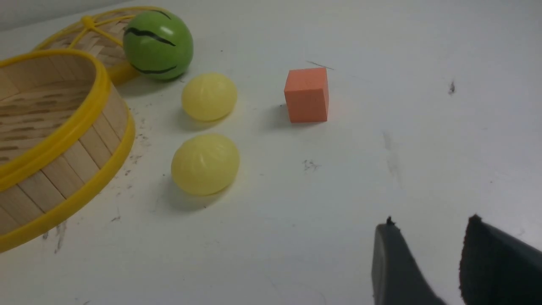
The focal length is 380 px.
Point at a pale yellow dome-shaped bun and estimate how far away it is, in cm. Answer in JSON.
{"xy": [206, 158], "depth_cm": 29.0}
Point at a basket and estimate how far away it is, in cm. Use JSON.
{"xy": [83, 155], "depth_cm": 31.6}
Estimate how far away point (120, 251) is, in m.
0.284
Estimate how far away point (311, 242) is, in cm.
25.9
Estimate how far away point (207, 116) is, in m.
0.366
